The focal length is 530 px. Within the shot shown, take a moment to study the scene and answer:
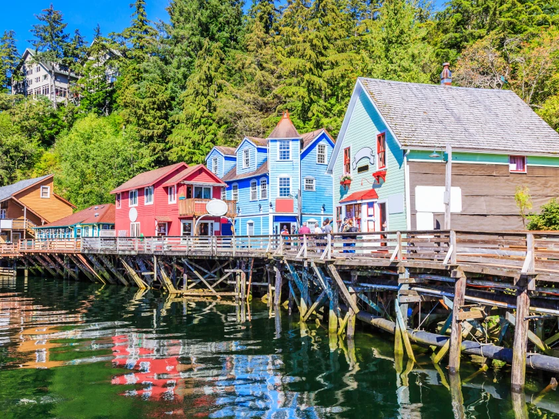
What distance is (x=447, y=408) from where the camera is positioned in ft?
39.1

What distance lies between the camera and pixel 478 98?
28.4 meters

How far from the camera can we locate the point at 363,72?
4973cm

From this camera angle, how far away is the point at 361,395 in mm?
13013

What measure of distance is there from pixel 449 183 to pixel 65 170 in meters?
54.3

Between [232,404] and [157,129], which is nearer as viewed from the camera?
[232,404]

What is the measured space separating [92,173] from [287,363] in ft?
171

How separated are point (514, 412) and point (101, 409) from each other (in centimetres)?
894

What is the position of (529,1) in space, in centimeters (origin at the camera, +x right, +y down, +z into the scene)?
(2233, -1863, 4872)

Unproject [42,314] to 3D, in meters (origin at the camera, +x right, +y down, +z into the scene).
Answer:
(-11.70, 5.21, 25.76)

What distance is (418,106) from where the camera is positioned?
26503 mm

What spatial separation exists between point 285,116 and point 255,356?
25987 mm

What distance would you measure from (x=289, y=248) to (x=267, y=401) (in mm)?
11399

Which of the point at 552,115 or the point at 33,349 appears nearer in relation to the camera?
the point at 33,349

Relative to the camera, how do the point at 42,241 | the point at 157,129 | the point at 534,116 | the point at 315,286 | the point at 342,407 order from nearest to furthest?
the point at 342,407 → the point at 315,286 → the point at 534,116 → the point at 42,241 → the point at 157,129

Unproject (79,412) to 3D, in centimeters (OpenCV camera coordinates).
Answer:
(-445, 453, 1164)

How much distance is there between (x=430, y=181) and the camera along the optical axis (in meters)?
24.0

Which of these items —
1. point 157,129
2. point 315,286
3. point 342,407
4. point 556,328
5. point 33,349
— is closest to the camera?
point 342,407

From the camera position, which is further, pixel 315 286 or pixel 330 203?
pixel 330 203

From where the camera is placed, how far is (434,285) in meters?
16.4

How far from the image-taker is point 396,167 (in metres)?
24.5

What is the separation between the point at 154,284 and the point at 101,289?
3.93 m

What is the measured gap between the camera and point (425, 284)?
656 inches
